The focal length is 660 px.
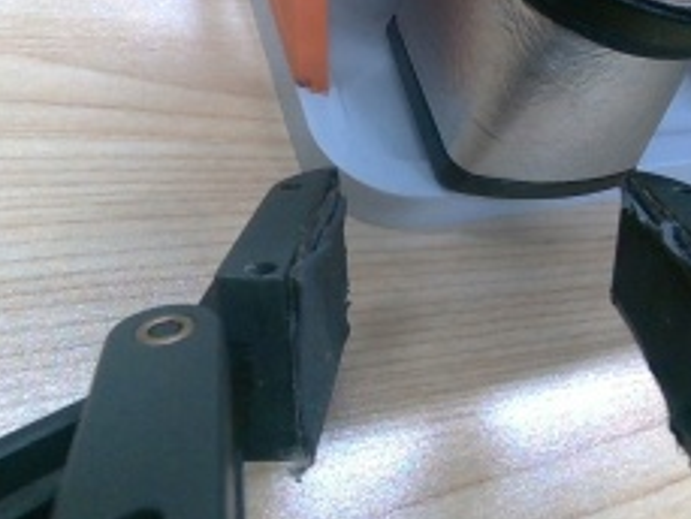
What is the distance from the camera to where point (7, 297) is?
121mm

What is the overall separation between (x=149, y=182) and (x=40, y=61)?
37 mm

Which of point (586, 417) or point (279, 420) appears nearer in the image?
point (279, 420)

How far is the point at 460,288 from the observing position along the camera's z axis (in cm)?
13.8

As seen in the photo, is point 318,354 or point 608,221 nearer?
point 318,354

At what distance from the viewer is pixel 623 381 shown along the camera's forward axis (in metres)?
0.134

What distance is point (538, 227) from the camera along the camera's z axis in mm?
150

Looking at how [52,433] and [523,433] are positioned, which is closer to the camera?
[52,433]

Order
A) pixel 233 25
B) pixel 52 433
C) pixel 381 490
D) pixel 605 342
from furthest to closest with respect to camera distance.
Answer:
pixel 233 25
pixel 605 342
pixel 381 490
pixel 52 433

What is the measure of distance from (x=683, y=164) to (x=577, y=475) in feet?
0.284

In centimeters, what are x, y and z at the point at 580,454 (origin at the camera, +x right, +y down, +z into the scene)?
(4.6, 3.8, 12.5)

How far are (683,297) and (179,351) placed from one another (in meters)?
0.061

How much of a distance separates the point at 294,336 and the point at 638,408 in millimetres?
88

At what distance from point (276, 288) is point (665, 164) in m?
0.122

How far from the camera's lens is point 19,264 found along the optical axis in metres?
0.124

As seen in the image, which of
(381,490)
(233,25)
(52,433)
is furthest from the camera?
(233,25)

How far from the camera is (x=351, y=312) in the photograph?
0.131m

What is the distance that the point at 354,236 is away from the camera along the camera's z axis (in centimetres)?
14.0

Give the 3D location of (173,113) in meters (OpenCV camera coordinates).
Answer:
(-0.036, -0.032, 0.147)

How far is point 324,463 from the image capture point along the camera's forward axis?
116 mm

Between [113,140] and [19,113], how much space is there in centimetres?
1.8

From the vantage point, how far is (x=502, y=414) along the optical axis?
12.6 centimetres

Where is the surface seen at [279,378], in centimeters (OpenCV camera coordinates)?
(-0.8, 1.4, 8.1)
